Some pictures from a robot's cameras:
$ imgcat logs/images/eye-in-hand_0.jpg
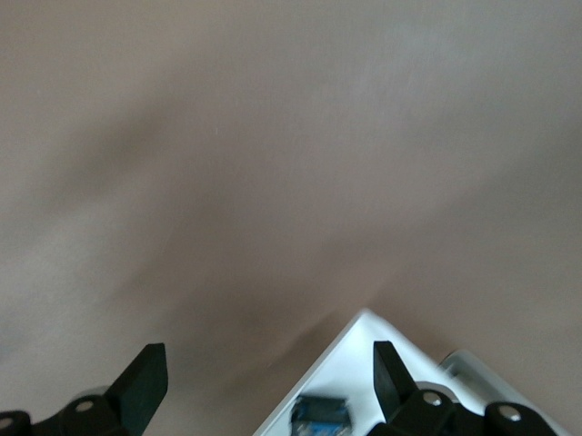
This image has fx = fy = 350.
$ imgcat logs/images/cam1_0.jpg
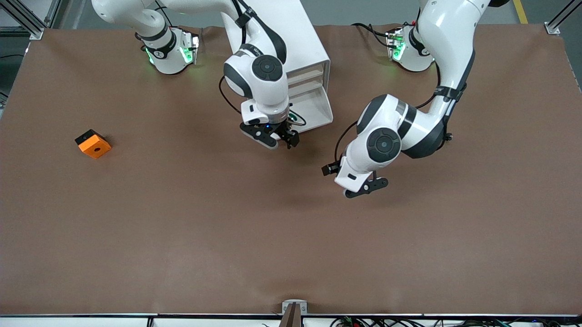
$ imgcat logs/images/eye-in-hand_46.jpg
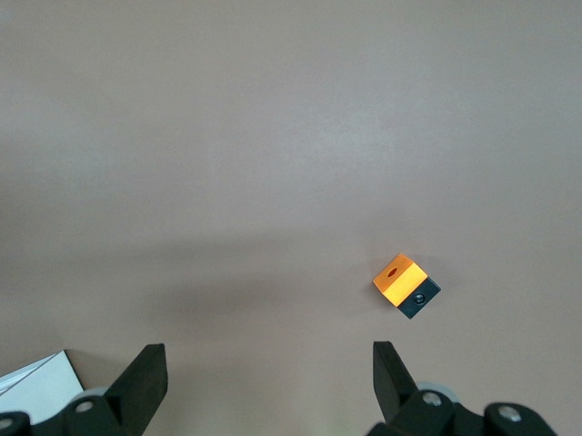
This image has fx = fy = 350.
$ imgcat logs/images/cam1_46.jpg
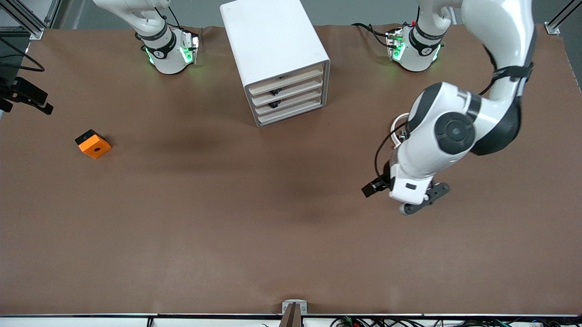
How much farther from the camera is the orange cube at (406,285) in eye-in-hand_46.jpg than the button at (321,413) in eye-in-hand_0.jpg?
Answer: 342 millimetres
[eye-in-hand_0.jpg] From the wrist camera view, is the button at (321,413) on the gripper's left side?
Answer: Nope
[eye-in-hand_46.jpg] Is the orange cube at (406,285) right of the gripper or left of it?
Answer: Right
